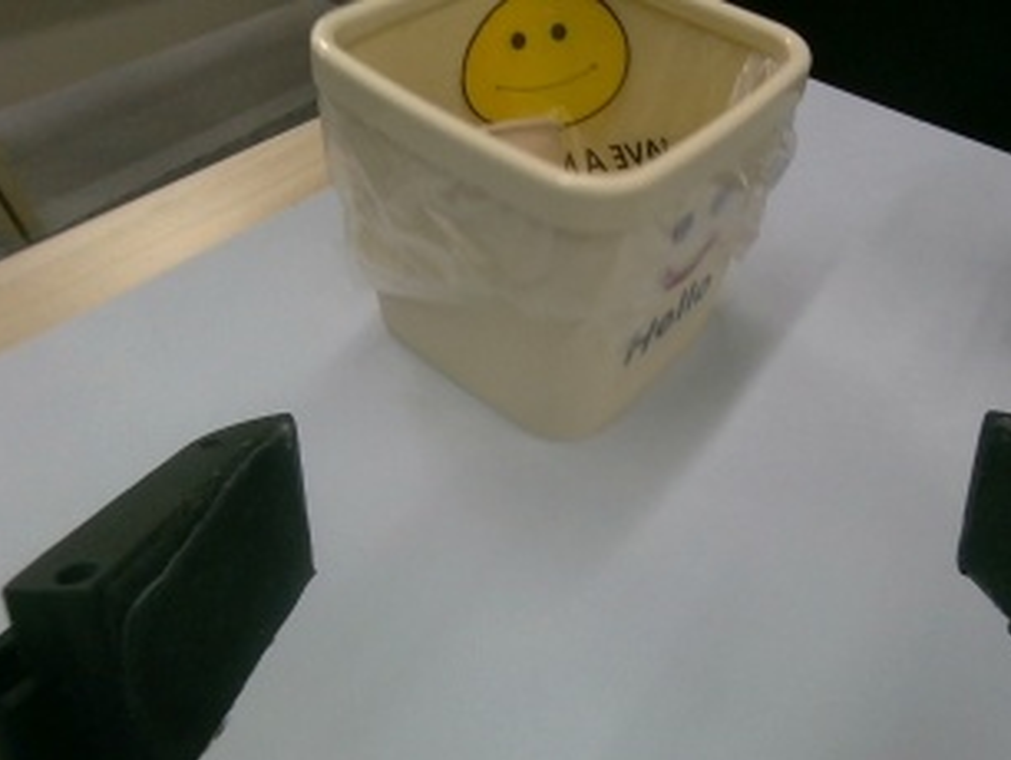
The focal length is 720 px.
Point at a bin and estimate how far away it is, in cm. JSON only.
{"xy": [550, 246], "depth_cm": 24.2}
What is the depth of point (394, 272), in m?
0.310
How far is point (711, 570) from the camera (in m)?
0.300
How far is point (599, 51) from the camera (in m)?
0.360
